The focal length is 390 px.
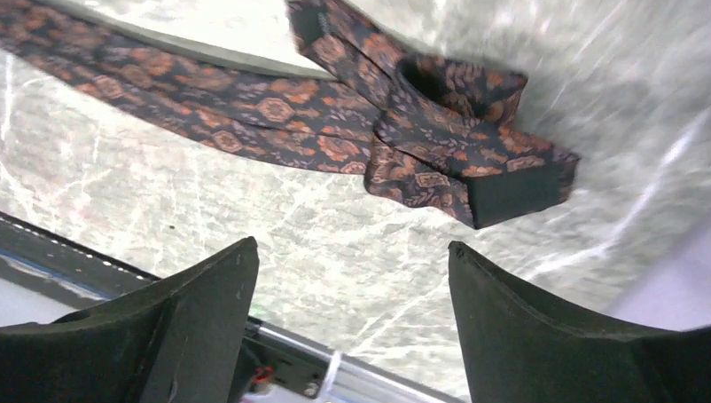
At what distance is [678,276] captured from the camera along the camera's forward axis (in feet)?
0.769

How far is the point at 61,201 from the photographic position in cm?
36.7

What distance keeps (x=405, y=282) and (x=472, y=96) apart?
160 millimetres

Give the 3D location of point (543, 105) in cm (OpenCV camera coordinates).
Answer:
(10.1, -5.2, 20.3)

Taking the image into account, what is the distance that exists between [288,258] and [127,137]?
157 millimetres

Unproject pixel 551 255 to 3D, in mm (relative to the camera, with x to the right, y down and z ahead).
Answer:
(131, 36, 252)

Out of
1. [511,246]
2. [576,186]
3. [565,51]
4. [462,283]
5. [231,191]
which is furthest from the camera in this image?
[231,191]

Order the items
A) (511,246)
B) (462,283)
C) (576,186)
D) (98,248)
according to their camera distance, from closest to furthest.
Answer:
(462,283) → (576,186) → (511,246) → (98,248)

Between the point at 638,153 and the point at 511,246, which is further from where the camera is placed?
the point at 511,246

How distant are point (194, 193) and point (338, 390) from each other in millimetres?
258

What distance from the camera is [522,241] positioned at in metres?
0.252

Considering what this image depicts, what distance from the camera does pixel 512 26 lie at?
18.7cm

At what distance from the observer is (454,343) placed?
1.064 ft

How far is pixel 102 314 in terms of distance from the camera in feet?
0.259

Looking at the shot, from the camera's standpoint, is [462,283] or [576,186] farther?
[576,186]

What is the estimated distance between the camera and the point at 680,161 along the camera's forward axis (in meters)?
0.199

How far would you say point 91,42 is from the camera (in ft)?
0.807

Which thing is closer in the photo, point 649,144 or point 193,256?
point 649,144

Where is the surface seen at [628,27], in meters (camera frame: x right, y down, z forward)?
(0.127, -0.081, 0.174)

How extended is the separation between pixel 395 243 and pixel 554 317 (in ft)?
0.684

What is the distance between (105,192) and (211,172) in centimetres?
12.1

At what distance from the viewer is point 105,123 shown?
0.297 meters

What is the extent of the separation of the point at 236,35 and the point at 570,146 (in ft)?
0.666
